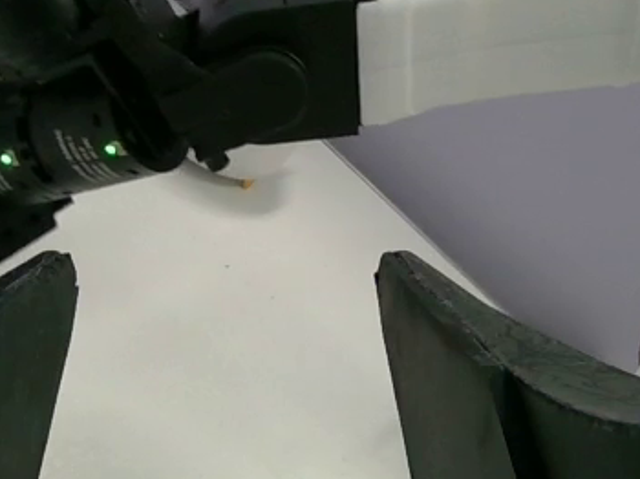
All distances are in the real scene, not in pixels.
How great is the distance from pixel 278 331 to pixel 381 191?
39.0cm

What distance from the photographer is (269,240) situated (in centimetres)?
63.4

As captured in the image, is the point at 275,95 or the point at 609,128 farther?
the point at 609,128

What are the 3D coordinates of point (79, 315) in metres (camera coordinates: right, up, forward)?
(-0.152, -0.048, 0.444)

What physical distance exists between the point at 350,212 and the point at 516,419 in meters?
0.684

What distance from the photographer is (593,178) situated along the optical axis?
2.547ft

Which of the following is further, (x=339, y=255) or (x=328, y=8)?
(x=339, y=255)

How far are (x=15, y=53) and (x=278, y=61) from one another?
0.332ft

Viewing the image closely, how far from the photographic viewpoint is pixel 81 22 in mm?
256

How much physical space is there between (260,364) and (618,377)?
0.438 metres

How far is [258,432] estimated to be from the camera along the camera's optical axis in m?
0.465

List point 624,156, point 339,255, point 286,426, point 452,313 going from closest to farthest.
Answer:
point 452,313 < point 286,426 < point 339,255 < point 624,156

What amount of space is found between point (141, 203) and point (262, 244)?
0.372 feet

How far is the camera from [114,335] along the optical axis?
1.475 ft

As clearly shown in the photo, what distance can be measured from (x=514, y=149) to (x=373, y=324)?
0.300m

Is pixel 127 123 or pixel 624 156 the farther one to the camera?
pixel 624 156

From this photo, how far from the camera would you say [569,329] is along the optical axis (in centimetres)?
82.5

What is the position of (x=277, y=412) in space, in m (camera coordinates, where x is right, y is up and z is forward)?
(-0.030, -0.115, 0.486)

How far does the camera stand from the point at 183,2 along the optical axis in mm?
992

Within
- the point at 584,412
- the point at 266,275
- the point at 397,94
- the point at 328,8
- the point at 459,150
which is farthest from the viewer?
the point at 459,150

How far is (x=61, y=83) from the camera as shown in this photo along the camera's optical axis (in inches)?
10.87

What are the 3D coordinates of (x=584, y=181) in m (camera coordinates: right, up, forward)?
(0.278, 0.062, 0.783)

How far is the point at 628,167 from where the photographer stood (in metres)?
0.758
